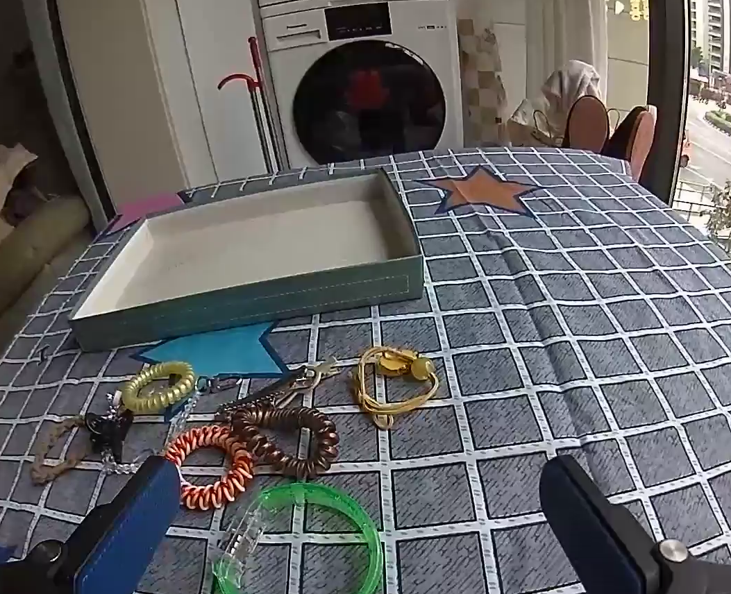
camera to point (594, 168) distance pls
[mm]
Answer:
522mm
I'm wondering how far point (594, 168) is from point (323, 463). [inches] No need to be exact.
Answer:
21in
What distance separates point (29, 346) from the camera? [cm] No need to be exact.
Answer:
33cm
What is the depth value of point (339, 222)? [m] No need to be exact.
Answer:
0.43m
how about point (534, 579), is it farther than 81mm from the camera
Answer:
yes
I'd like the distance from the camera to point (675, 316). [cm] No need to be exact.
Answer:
26cm
